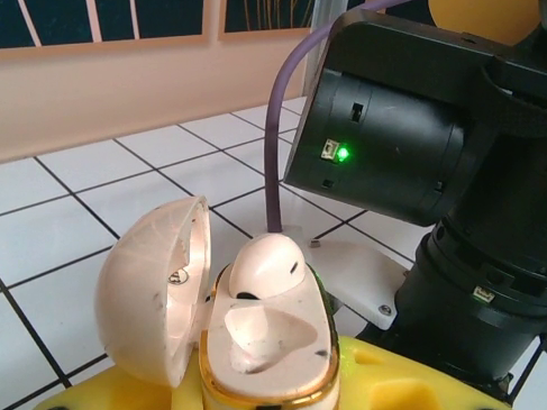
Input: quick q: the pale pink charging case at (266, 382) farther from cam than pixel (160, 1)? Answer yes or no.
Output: No
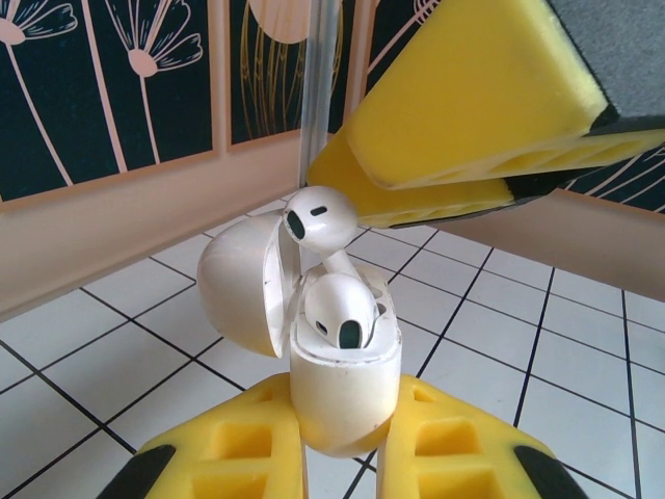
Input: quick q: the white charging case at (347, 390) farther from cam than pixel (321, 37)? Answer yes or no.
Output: No
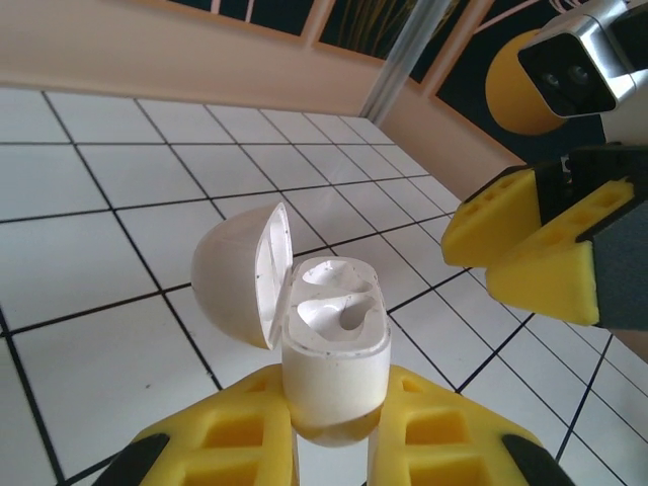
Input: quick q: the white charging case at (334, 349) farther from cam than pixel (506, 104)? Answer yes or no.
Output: No
